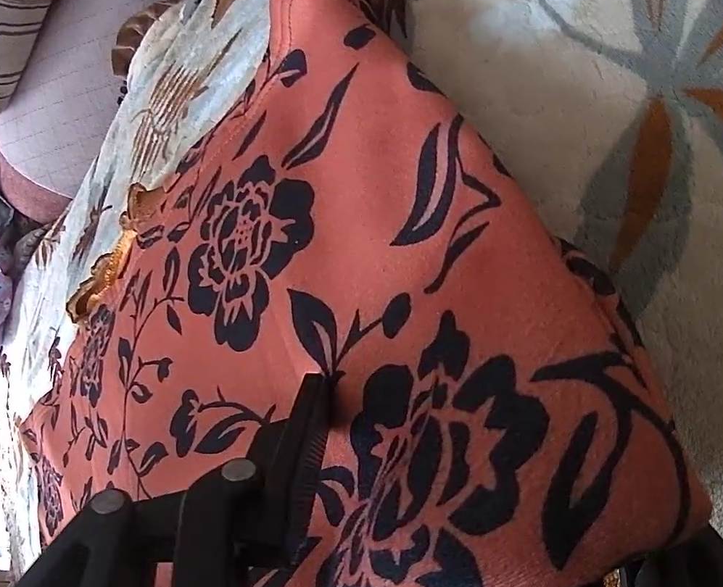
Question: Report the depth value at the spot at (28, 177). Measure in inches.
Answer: It's roughly 20.4 in from the lens.

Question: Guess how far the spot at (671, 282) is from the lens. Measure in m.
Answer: The spot at (671, 282) sits about 0.087 m away.

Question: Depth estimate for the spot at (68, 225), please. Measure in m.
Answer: I'd estimate 0.516 m.

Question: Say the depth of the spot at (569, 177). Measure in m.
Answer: Around 0.110 m.

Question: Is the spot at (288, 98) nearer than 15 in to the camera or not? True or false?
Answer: true

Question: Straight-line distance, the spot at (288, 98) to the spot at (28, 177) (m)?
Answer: Close to 0.592 m.

